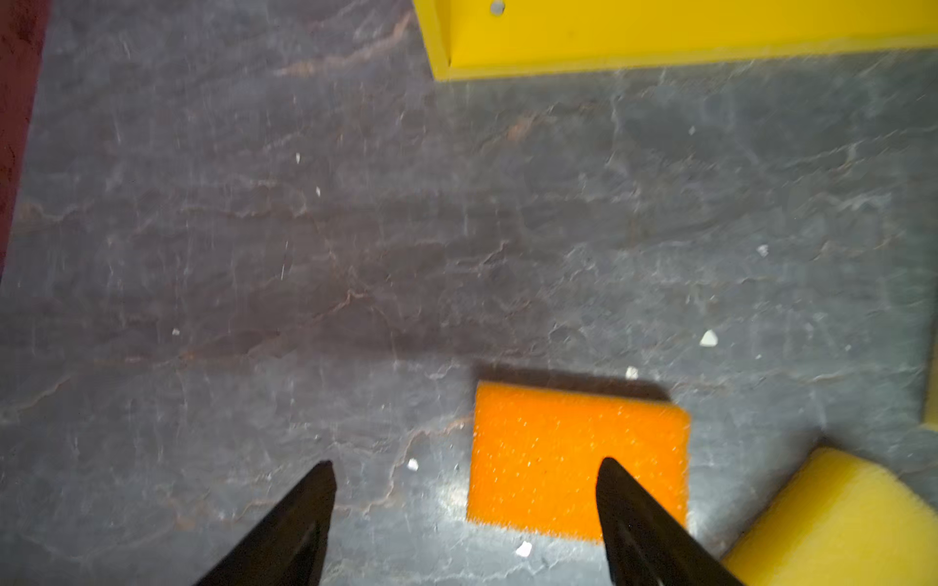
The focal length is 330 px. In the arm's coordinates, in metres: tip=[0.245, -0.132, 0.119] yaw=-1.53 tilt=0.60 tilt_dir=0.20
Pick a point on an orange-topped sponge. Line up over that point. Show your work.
Orange-topped sponge: at (578, 457)
Spot straight below the gripper: (480, 409)
Gap right in the image ≈ 0.052 m
Gap up in the image ≈ -0.023 m
Image right, in the arm's axes = (cos(yaw), sin(yaw)) = (cos(-1.53), sin(-1.53)) = (0.041, -0.999)
Image up, in the arm's axes = (-sin(yaw), cos(yaw)) = (0.999, 0.041)
Move = gap right × image right + gap up × image up = 0.052 × (0.041, -0.999) + (-0.023) × (0.999, 0.041) = (-0.021, -0.053) m
New position = tip + move = (0.245, -0.132) + (-0.021, -0.053) = (0.224, -0.185) m
Distance to move = √((-0.021)² + (-0.053)²) = 0.057 m
Lined up before moving (within 0.02 m)? 0.057 ≥ 0.02, so no
